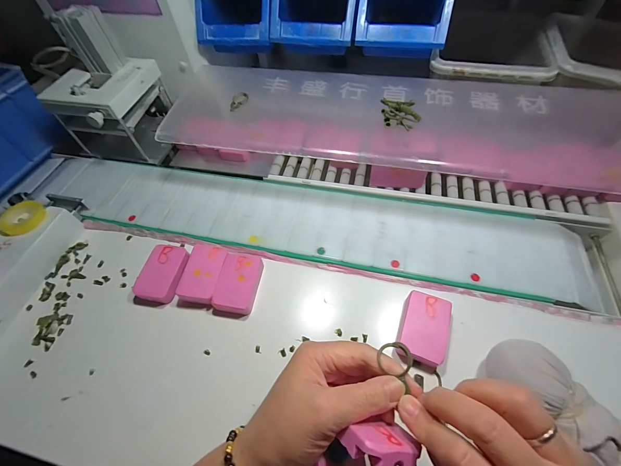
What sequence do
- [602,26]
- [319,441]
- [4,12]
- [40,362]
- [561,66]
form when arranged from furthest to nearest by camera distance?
[4,12], [602,26], [561,66], [40,362], [319,441]

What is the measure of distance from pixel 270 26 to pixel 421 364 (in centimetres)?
50.0

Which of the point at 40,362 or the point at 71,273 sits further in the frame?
the point at 71,273

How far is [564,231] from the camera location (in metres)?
0.384

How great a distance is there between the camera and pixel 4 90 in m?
0.463

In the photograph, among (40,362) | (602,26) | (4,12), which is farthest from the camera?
(4,12)

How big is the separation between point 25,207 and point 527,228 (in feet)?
2.227

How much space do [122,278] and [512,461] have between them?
1.398 feet

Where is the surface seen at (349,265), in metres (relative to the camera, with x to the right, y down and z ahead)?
(0.051, 0.042, 0.372)

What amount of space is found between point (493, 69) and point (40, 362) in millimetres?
680

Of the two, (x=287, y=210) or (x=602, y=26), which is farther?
(x=602, y=26)

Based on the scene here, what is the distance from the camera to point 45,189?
47.8cm

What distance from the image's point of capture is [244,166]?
1.639 feet

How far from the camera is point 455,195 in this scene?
43.5cm

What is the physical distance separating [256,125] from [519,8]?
0.477 m

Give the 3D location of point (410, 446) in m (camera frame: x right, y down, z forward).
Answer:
(0.061, 0.129, 0.175)

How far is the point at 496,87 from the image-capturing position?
0.395 metres

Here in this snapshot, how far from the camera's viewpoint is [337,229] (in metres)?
0.400

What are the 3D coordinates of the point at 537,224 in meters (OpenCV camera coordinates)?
(0.306, -0.011, 0.390)

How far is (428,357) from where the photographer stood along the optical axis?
29.5 centimetres

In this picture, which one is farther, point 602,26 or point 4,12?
point 4,12

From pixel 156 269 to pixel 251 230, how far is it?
129mm

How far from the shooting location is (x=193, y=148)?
0.509 metres
